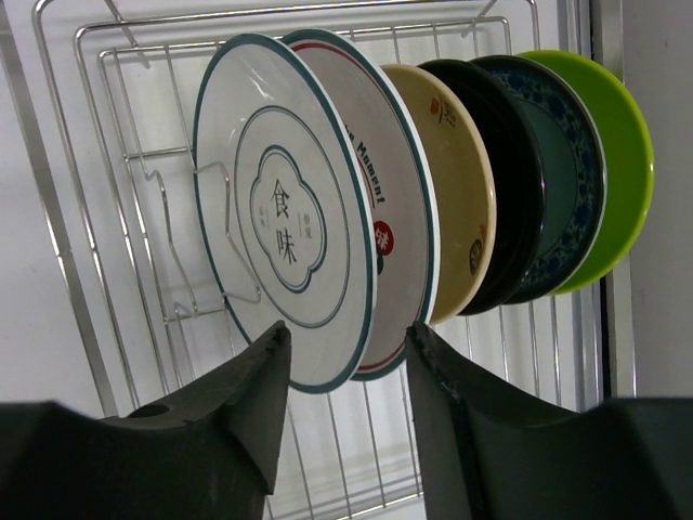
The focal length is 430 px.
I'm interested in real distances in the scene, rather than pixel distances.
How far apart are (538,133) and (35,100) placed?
31.0 centimetres

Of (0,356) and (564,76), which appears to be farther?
(0,356)

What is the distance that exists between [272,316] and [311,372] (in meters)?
0.05

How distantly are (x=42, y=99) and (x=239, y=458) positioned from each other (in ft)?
0.97

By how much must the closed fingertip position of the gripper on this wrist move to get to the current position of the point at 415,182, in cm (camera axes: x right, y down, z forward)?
(2.7, -5.4, 1.6)

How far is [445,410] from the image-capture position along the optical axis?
0.09m

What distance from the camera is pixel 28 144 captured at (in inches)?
10.68

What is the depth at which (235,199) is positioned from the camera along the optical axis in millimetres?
253

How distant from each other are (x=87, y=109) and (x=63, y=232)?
8.3cm

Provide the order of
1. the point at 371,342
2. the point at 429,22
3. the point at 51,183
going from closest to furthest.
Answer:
1. the point at 371,342
2. the point at 51,183
3. the point at 429,22

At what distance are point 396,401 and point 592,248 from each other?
20.0 centimetres

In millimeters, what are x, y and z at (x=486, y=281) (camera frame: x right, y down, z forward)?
(74, 10, 232)

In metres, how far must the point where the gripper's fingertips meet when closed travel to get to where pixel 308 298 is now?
0.07

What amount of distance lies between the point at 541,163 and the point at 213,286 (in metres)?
0.23

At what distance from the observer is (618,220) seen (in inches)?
8.90

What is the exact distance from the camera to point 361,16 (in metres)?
0.31

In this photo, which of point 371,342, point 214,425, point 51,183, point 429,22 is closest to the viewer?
point 214,425

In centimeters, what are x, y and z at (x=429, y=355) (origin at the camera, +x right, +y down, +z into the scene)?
(2.0, 2.4, 10.8)

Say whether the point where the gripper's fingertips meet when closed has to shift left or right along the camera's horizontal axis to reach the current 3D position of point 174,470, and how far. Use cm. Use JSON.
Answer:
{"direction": "left", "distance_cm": 2.0}

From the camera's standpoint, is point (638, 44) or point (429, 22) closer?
point (429, 22)

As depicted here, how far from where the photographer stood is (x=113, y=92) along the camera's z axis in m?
0.28

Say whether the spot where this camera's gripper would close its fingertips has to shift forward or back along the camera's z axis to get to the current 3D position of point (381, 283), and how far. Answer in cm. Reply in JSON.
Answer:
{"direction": "forward", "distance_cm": 6.0}

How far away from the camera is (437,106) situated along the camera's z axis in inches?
8.57

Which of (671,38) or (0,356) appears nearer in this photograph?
(0,356)

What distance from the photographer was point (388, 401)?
1.174 ft

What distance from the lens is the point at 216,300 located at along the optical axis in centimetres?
31.2

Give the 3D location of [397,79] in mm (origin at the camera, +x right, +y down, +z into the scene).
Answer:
(25, -98, 228)
